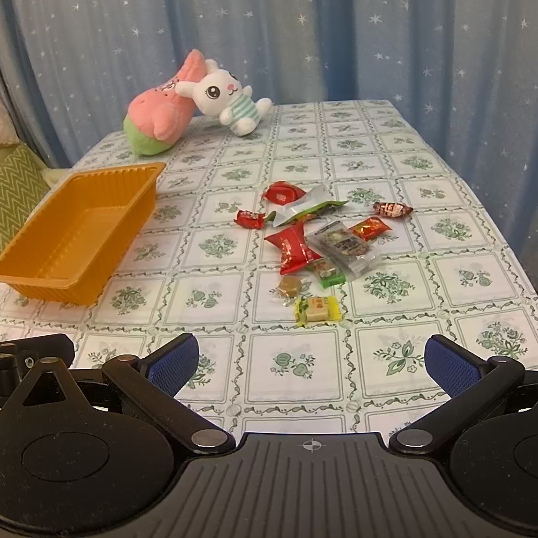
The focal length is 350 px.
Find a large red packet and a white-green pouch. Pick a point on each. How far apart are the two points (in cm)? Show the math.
Large red packet: at (294, 248), depth ≈ 38.3 cm
White-green pouch: at (307, 209), depth ≈ 44.8 cm
Difference in the image plane ≈ 5.3 cm
Depth difference = 44.8 - 38.3 = 6.5 cm
Straight-line distance = √(difference in the image plane² + depth difference²) = √(5.3² + 6.5²) = 8.4 cm
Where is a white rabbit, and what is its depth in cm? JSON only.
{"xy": [228, 99], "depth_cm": 64.3}
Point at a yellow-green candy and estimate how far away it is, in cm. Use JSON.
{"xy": [318, 309], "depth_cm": 33.7}
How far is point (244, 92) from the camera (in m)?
0.675
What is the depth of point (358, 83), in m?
0.861
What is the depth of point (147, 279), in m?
0.400
